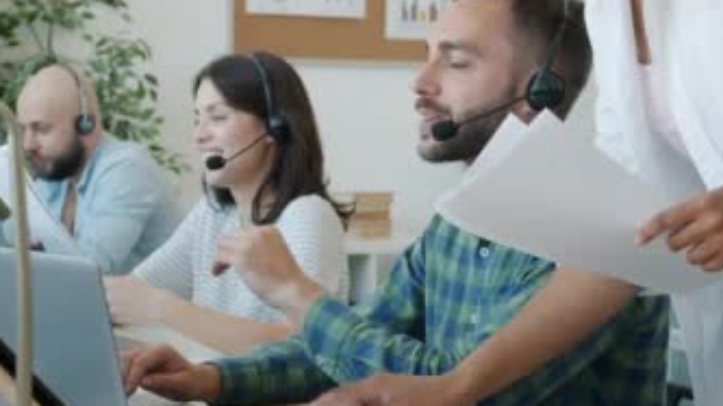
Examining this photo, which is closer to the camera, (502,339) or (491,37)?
(502,339)

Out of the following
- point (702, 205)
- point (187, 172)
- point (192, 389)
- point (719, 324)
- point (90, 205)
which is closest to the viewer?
point (702, 205)

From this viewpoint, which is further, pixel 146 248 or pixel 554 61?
pixel 146 248

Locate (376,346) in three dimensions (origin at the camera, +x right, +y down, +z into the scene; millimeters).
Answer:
(16, 154, 1813)

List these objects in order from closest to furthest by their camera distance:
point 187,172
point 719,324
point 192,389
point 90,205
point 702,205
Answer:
point 702,205, point 719,324, point 192,389, point 90,205, point 187,172

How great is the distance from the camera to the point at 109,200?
393 cm

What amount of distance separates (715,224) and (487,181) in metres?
0.22

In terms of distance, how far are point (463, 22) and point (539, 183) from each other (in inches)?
27.2

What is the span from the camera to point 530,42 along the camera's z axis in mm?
2033

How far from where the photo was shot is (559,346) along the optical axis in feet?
5.51

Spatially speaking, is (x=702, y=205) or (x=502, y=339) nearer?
(x=702, y=205)

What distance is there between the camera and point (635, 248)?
1.47 metres

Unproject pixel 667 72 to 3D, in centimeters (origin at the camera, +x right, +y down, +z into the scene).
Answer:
(26, -11, 140)

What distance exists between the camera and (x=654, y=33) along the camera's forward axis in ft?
4.64

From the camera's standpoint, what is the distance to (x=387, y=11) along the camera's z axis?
6198 mm

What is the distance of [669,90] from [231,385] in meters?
0.77

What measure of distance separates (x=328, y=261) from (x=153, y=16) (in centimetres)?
310

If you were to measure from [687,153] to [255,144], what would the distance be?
5.60 feet

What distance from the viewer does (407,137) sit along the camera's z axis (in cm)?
623

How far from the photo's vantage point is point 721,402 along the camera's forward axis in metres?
1.51

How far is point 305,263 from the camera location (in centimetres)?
287

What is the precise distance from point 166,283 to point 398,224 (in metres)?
2.84

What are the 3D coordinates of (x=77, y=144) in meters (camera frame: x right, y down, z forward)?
(-0.71, -0.15, 4.23)
